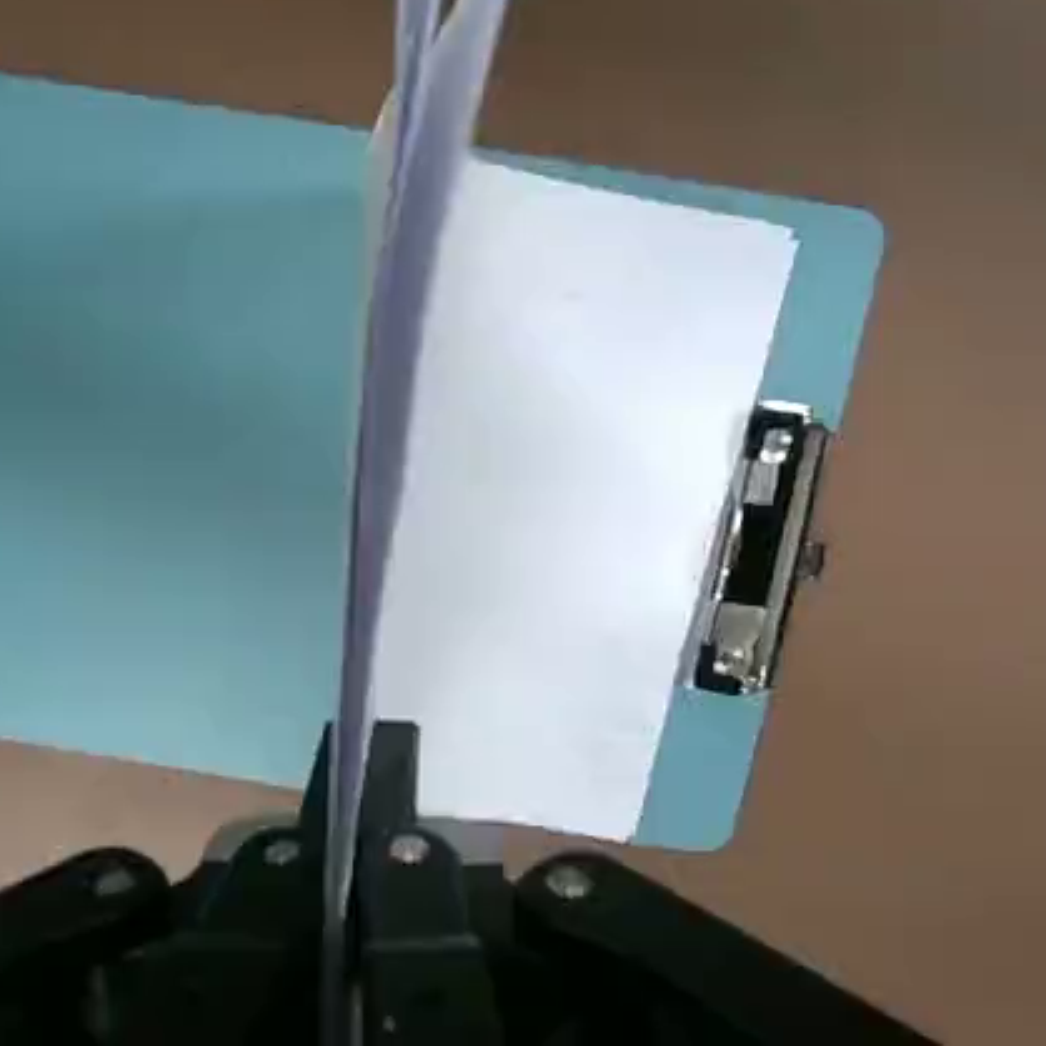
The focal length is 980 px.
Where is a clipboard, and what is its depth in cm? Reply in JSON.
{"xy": [3, 168], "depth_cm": 29.8}
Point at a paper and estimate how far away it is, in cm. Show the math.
Location: (599, 334)
Edge pixels: (493, 820), (628, 199)
Span in the image = sqrt((628 - 493)^2 + (820 - 199)^2) = 636 px
True span ≈ 21.2 cm
Distance = focal length * true span / span in the image = 980 * 21.2 / 636 = 32.7 cm
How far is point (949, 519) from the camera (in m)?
0.313
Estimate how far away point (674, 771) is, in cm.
33.4
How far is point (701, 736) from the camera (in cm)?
33.0
